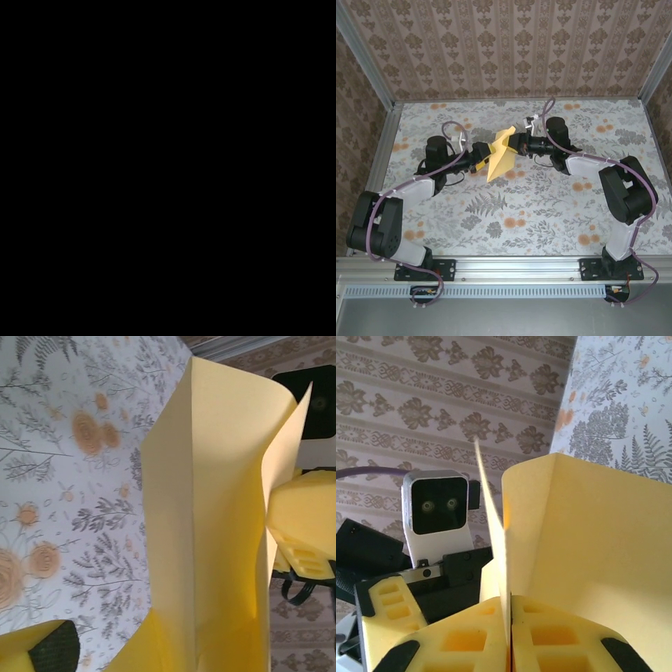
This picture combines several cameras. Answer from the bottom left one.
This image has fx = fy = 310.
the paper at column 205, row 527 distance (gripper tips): 3.2 centimetres
